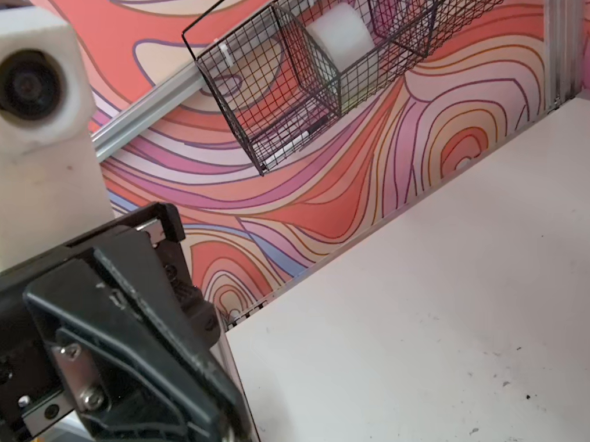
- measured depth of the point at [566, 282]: 548 millimetres
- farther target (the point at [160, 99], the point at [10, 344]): The point at [160, 99]
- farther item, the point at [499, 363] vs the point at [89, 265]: The point at [499, 363]
